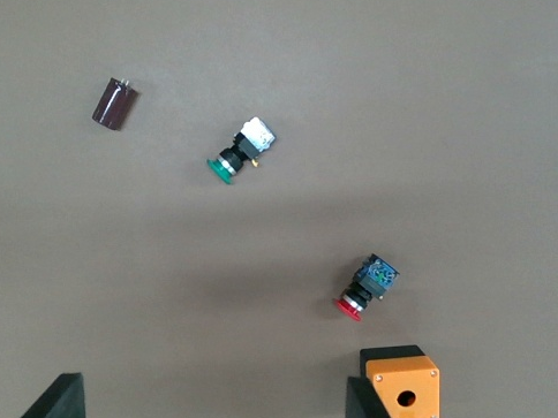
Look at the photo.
**Work out how far the spot at pixel x=363, y=415 is from the camera's viewpoint.**
Roughly 4.9 inches

**Depth to the spot at pixel x=248, y=173, please.**
Roughly 20.8 inches

**what depth is the spot at pixel x=482, y=126 at**
Roughly 21.4 inches

**What's the depth of the spot at pixel x=278, y=218 in this frame?**
Roughly 21.2 inches

**I want to know how far the spot at pixel x=196, y=236 is from the camera.**
Roughly 21.1 inches

**Estimate the distance that separates the spot at pixel x=248, y=173 and the spot at pixel x=363, y=415.**
Roughly 16.6 inches

**Where along the depth axis is the spot at pixel x=2, y=233, counting from the camera?**
Roughly 20.3 inches

